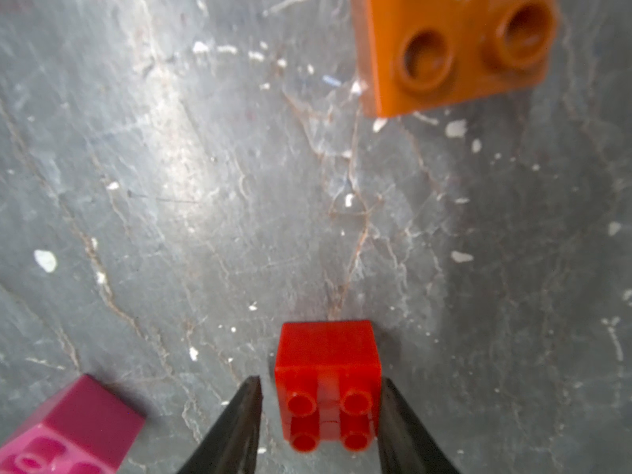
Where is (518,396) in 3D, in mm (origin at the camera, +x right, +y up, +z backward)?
(82, -61, -106)

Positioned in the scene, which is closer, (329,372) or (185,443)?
(329,372)

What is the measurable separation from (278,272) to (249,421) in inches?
1.64

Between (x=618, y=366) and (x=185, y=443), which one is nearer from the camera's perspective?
(x=618, y=366)

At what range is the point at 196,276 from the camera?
89 millimetres

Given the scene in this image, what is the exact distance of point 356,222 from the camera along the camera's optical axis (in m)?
0.080

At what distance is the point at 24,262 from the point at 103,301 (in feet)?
0.084

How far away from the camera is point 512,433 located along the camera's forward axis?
11.4 centimetres

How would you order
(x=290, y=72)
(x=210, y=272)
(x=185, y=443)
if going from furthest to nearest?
(x=185, y=443), (x=210, y=272), (x=290, y=72)

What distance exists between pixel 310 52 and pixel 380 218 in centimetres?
4.5

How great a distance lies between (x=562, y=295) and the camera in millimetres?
88

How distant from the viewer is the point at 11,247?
0.284ft

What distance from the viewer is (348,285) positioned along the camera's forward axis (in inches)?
3.49

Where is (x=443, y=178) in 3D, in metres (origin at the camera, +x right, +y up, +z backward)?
(0.036, 0.015, -0.075)

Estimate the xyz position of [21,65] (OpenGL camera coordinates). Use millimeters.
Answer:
(-73, 40, -67)

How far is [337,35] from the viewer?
0.207 feet

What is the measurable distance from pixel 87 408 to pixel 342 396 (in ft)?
0.322

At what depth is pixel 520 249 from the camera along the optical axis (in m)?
0.082

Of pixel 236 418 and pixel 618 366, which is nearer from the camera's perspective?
pixel 236 418

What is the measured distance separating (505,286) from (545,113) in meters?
0.049

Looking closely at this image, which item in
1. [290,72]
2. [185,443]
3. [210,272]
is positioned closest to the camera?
[290,72]

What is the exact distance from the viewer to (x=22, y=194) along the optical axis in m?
0.080

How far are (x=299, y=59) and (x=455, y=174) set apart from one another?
5.0 centimetres
